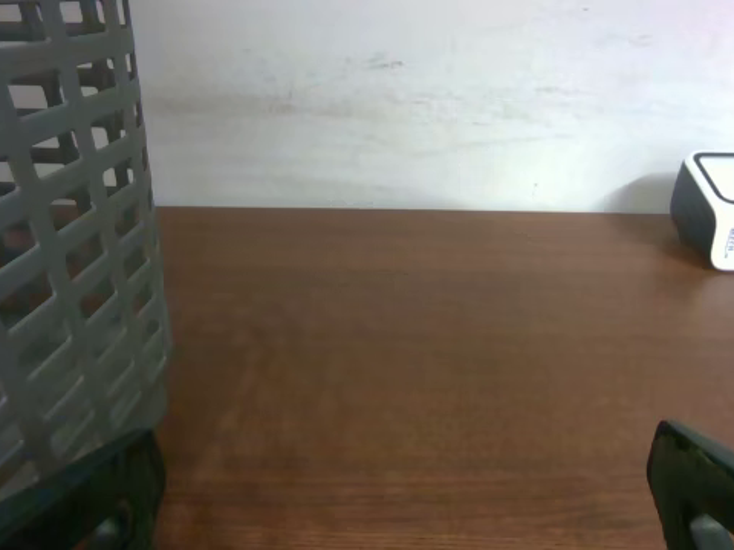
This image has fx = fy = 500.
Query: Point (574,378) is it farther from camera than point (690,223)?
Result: No.
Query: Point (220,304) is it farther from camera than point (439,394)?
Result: Yes.
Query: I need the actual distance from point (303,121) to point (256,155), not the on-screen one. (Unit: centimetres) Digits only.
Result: 7.6
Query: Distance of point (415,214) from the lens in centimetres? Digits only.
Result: 60.7
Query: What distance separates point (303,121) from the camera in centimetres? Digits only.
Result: 59.9
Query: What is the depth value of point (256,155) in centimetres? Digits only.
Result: 62.7
